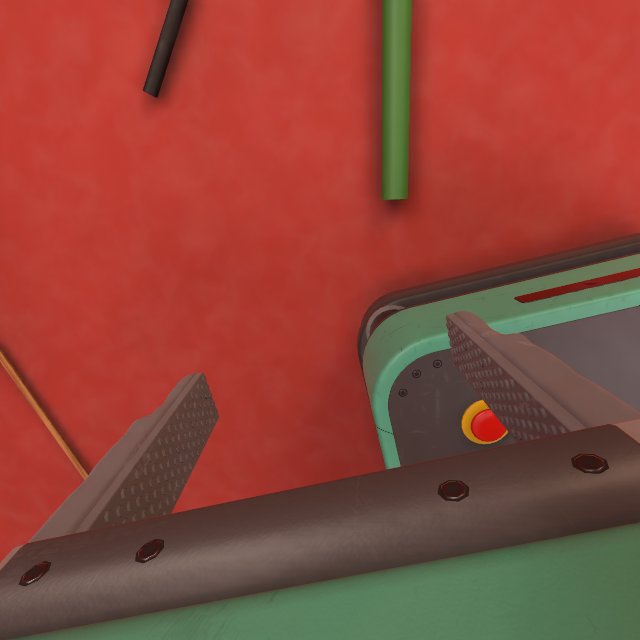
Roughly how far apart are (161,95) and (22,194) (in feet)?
0.811

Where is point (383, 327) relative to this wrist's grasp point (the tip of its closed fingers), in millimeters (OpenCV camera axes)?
(67, -13, 268)

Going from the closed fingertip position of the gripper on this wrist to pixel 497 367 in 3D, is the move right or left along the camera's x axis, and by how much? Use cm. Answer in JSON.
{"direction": "right", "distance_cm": 5.1}

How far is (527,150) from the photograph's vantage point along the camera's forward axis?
1.821ft

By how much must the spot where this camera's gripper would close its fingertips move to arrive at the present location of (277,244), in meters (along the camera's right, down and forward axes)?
(-0.066, -0.132, 0.411)

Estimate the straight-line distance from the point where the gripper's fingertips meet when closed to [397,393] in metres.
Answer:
0.214

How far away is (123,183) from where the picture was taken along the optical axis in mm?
574

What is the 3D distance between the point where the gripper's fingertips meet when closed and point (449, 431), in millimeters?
256

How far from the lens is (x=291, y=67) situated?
1.740ft

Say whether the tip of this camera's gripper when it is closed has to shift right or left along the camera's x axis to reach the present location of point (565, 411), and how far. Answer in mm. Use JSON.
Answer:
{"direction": "right", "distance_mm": 53}

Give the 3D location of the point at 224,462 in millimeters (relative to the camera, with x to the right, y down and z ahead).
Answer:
(-165, 246, 702)

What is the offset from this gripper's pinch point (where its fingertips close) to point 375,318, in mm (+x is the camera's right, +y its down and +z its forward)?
(65, -24, 322)

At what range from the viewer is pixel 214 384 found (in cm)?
66.0

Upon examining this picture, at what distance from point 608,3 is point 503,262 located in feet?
1.097

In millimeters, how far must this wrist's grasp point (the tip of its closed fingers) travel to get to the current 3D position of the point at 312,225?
433

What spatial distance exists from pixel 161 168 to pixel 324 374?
15.17 inches

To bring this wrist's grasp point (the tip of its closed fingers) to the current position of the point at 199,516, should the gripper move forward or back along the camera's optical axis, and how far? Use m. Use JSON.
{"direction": "back", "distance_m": 0.112}

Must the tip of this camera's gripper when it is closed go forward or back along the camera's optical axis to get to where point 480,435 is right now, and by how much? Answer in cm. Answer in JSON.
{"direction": "forward", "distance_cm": 19.8}

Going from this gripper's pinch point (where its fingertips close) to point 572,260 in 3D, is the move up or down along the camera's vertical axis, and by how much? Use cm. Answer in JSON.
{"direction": "up", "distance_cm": 9.3}

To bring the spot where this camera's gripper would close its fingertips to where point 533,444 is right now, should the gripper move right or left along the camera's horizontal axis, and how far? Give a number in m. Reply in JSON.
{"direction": "right", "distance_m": 0.032}
